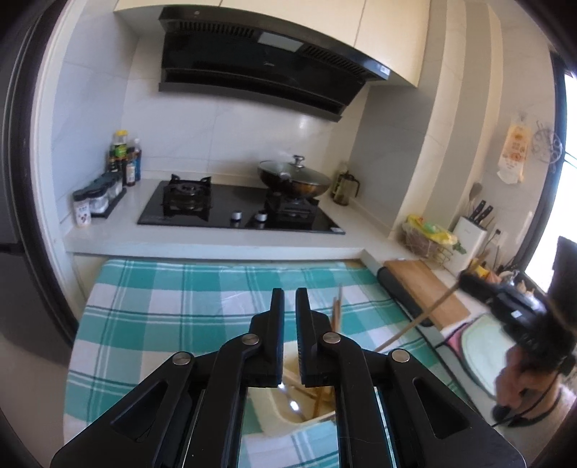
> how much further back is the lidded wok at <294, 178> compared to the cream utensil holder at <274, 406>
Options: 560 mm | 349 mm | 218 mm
560 mm
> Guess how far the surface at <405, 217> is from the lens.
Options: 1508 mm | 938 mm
938 mm
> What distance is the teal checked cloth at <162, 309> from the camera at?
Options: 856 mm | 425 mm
425 mm
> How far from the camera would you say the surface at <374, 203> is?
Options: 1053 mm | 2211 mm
1053 mm
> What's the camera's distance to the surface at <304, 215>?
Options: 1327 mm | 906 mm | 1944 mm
906 mm
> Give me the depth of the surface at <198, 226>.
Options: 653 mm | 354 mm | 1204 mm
653 mm
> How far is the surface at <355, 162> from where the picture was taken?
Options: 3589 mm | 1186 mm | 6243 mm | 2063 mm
1186 mm
